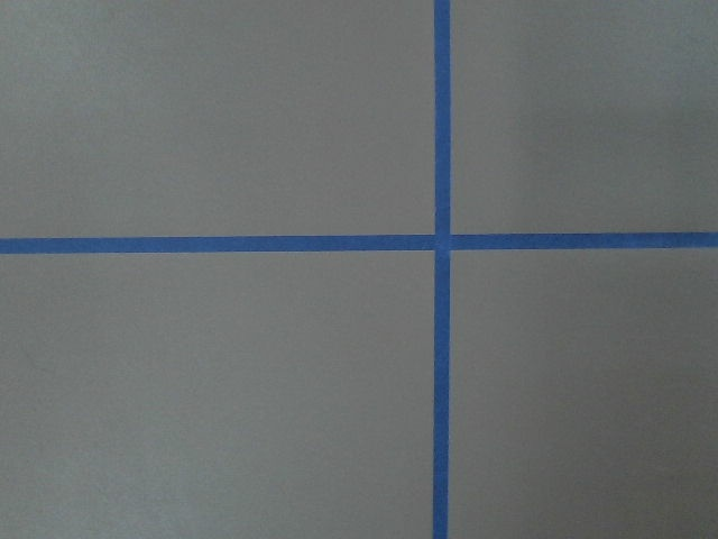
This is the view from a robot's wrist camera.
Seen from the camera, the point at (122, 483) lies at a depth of 34.0 cm.
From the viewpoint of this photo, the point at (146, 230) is 33.3 cm away.
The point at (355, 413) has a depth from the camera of 33.6 cm.
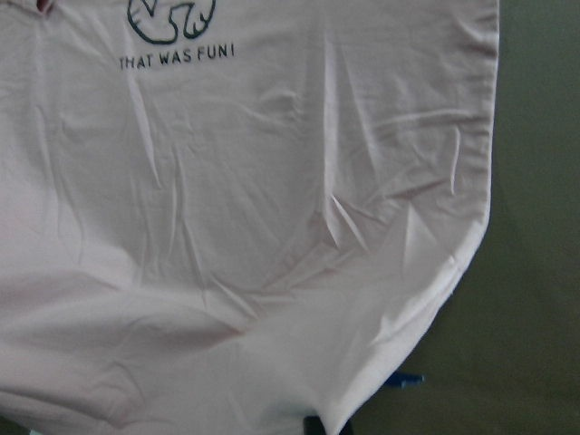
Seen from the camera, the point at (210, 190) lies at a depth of 33.4 cm.
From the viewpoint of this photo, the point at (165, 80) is 36.3 cm away.
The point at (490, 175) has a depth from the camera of 27.6 cm.
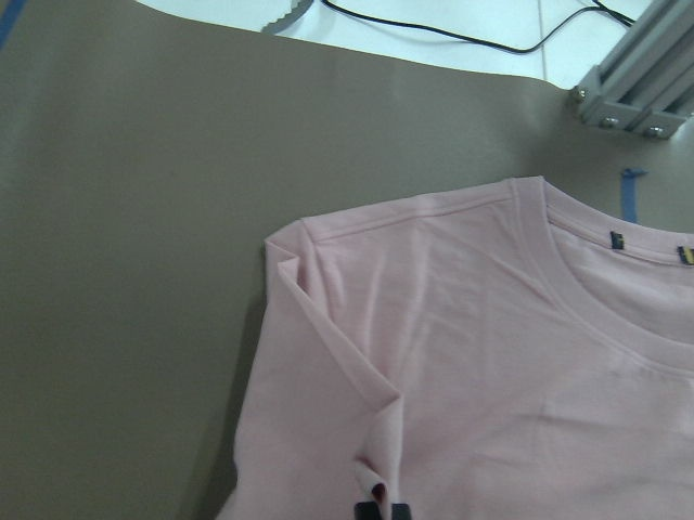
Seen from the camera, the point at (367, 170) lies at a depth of 30.2 cm.
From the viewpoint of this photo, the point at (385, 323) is 26.8 cm away.
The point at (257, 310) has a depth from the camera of 26.0 cm.
